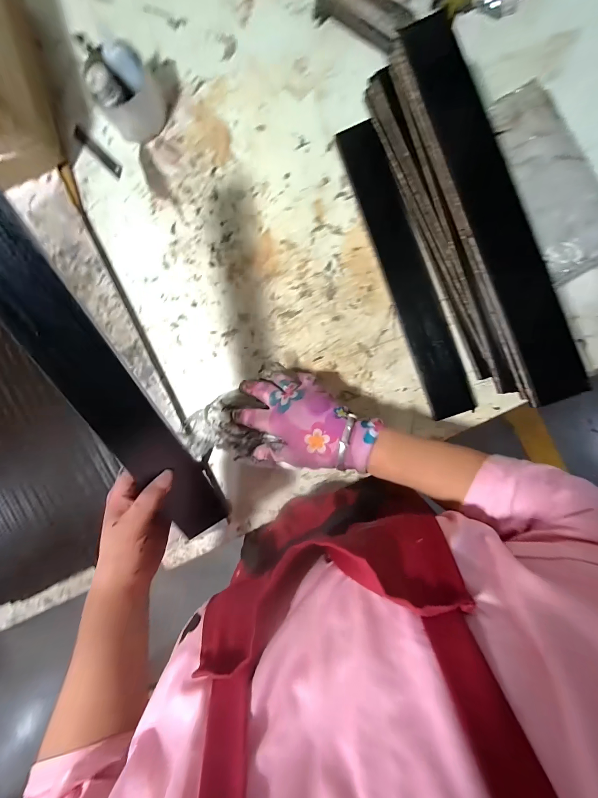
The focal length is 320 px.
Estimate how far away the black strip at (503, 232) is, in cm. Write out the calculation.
Edges: (415, 22), (561, 399)
Real size across the view ≈ 40.2 cm
Size in pixels = √((561 - 415)² + (399 - 22)²) = 404 px
Distance = focal length · real size / size in pixels = 320 · 40.2 / 404 = 31.8 cm
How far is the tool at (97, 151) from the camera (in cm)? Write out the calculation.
Edges: (73, 128), (121, 175)
Real size across the view ≈ 9.8 cm
Size in pixels = √((121 - 73)² + (175 - 128)²) = 67 px
Distance = focal length · real size / size in pixels = 320 · 9.8 / 67 = 46.8 cm
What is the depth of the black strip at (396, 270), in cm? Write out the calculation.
Edges: (352, 126), (456, 414)
Real size across the view ≈ 39.7 cm
Size in pixels = √((456 - 352)² + (414 - 126)²) = 306 px
Distance = focal length · real size / size in pixels = 320 · 39.7 / 306 = 41.5 cm
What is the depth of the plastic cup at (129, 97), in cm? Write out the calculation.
Edges: (87, 43), (149, 142)
Real size across the view ≈ 15.6 cm
Size in pixels = √((149 - 87)² + (142 - 43)²) = 117 px
Distance = focal length · real size / size in pixels = 320 · 15.6 / 117 = 42.7 cm
